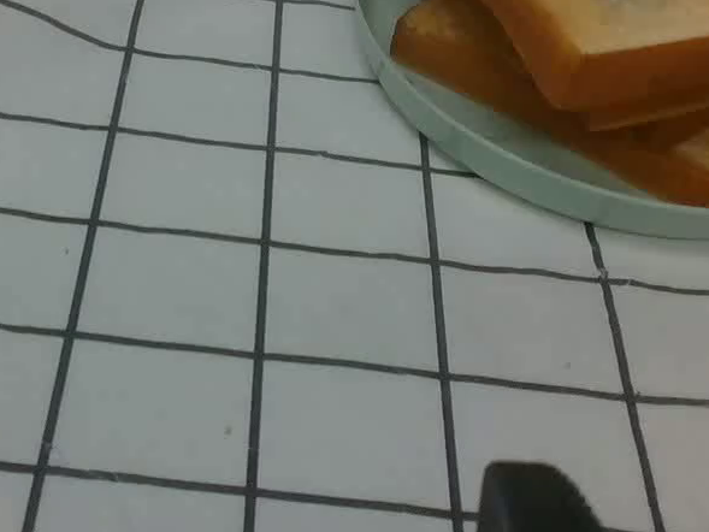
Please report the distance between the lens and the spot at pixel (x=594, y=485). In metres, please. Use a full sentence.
Along the camera's viewing axis, the spot at pixel (x=594, y=485) is 0.270 metres out.

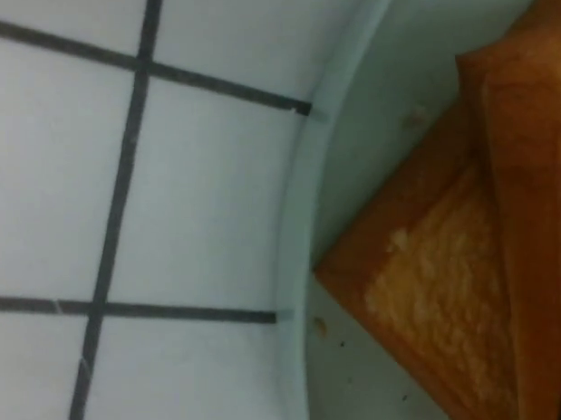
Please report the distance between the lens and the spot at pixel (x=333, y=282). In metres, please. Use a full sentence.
Along the camera's viewing axis, the spot at pixel (x=333, y=282) is 0.147 metres out.

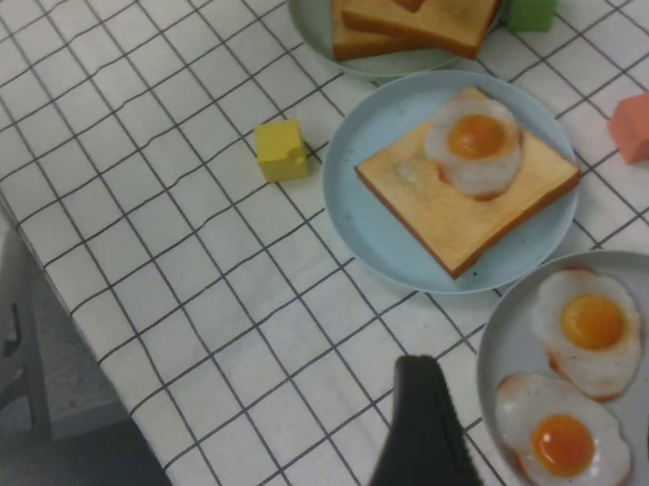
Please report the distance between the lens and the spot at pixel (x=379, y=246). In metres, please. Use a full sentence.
Along the camera's viewing axis, the spot at pixel (x=379, y=246) is 0.471 metres out.

